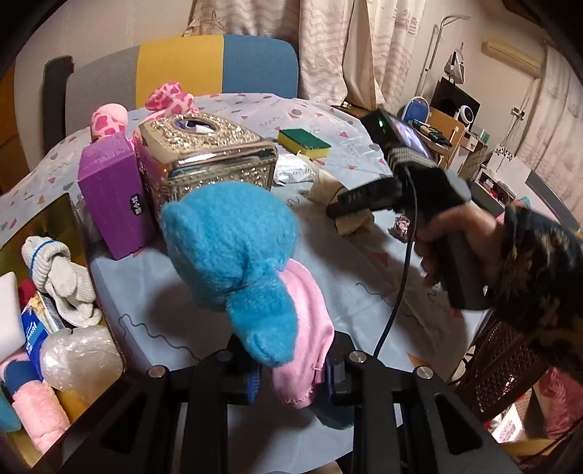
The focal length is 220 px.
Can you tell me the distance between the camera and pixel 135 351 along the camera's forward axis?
0.14m

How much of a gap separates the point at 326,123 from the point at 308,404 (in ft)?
2.14

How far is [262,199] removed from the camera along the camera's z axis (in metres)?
0.09

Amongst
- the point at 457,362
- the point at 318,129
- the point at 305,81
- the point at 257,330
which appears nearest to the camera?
the point at 257,330

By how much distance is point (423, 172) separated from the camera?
0.15 metres

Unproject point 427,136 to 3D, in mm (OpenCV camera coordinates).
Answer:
(1078, -923, 1328)

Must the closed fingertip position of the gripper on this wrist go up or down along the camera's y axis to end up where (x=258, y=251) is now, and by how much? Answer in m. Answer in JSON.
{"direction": "up", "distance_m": 0.036}

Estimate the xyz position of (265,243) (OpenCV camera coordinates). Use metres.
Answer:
(-0.009, -0.004, 0.083)

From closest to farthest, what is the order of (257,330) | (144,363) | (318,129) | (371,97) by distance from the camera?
(257,330), (144,363), (318,129), (371,97)

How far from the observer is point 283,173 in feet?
1.07

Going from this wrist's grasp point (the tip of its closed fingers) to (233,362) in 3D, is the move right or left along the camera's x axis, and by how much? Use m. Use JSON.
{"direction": "left", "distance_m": 0.021}

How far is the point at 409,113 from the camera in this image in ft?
4.86

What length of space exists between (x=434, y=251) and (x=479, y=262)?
50 millimetres

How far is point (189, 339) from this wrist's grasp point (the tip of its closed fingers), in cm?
8.6

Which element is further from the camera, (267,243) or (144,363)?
(144,363)

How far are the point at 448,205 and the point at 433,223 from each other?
0.02 meters

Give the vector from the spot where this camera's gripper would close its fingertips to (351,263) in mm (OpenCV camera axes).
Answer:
(69, -26, 111)

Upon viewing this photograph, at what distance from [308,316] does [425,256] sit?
16.5cm

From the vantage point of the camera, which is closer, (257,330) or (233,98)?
(257,330)

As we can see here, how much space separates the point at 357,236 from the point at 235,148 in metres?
0.18

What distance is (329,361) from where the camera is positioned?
79 millimetres

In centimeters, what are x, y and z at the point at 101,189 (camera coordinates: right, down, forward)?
(-16.0, -5.6, 13.5)

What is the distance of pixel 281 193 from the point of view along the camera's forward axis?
31.7cm

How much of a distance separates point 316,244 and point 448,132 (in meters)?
2.24

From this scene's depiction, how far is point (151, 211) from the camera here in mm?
194

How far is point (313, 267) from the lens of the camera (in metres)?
0.23
